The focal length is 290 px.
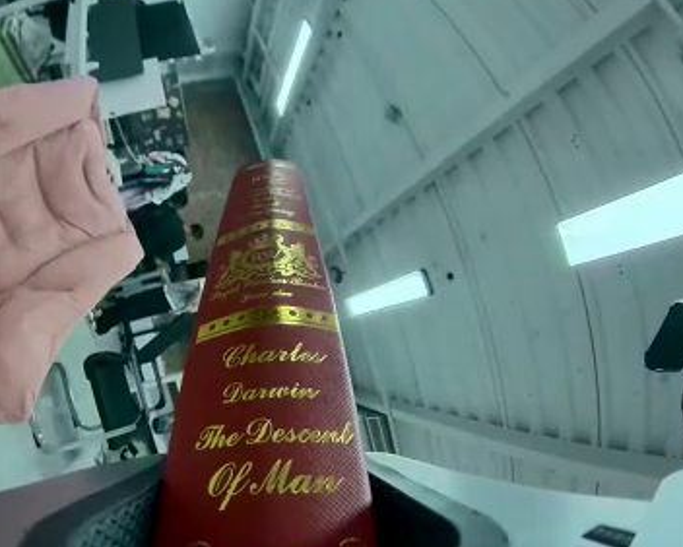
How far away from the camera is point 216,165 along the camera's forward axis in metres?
3.756

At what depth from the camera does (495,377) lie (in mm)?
2007

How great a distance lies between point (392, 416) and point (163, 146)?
3.064 meters

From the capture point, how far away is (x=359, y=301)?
274.9 cm

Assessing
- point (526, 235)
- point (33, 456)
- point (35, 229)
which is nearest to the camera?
point (35, 229)

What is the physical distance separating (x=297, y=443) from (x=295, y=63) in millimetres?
3389

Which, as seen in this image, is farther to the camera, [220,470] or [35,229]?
[35,229]

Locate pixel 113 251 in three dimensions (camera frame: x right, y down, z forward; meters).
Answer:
(-0.689, -0.089, 0.730)

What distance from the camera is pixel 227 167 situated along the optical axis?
3841mm

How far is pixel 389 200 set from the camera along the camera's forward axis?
95.61 inches

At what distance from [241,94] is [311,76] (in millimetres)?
1682

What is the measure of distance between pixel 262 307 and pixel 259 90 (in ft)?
16.691

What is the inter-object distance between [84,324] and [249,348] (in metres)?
2.587

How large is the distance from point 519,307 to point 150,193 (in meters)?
2.556

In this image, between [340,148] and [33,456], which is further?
[340,148]

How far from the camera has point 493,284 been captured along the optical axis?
193.8 centimetres

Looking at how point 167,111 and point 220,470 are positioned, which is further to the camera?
point 167,111

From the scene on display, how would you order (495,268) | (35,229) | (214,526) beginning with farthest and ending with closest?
(495,268)
(35,229)
(214,526)

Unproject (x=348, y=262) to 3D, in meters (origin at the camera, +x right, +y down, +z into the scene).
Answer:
(0.078, -0.120, 3.334)

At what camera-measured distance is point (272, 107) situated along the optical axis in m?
3.925

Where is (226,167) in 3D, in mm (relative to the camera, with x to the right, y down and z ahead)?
(-1549, -1530, 3828)

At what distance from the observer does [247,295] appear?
0.344 ft

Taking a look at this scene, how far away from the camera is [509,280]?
183.1cm
